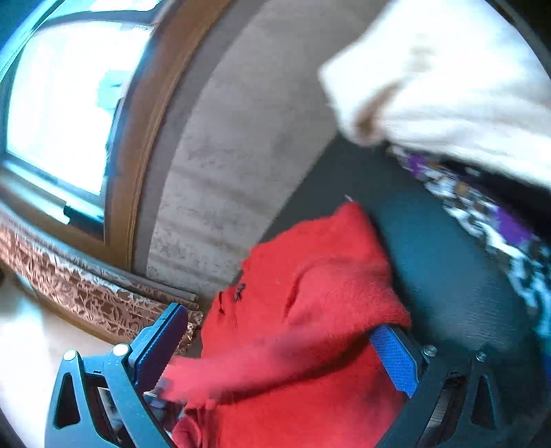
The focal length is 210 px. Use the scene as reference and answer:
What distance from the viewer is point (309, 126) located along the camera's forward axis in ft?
1.431

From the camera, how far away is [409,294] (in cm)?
12.0

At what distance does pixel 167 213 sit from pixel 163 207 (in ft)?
0.073

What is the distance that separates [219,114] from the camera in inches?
16.34

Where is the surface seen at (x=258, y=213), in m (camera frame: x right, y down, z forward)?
(-0.042, -0.061, 0.570)

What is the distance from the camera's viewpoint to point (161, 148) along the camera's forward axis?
44.6cm

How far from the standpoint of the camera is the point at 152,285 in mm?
646

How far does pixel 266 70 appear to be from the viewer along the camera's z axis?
13.99 inches

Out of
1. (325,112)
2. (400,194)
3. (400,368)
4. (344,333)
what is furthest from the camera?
(325,112)

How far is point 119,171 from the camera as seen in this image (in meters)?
0.450

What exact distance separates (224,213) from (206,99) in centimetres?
30.5

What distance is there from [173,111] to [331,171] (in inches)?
15.80

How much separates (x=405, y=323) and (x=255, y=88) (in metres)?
0.486

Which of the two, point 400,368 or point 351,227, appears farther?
point 351,227

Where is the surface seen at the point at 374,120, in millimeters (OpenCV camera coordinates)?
(80, -92, 136)

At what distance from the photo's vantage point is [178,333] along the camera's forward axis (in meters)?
0.094

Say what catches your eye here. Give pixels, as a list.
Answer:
- patterned purple fabric [482, 214]
- cream cloth [448, 86]
- bright window [62, 103]
